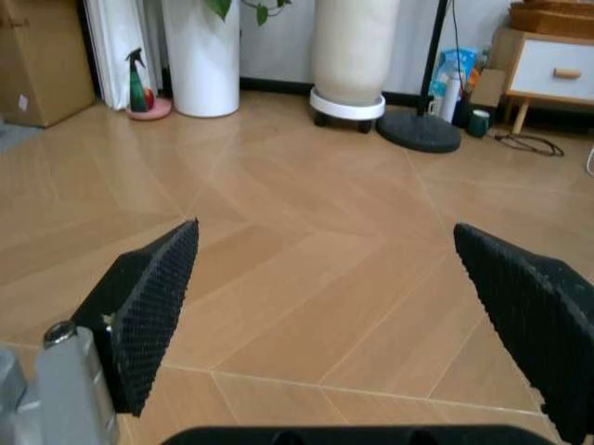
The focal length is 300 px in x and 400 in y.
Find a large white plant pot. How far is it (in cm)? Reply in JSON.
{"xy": [202, 42], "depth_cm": 138.8}
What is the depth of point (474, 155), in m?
1.380
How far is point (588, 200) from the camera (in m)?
1.142
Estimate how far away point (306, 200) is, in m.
1.009
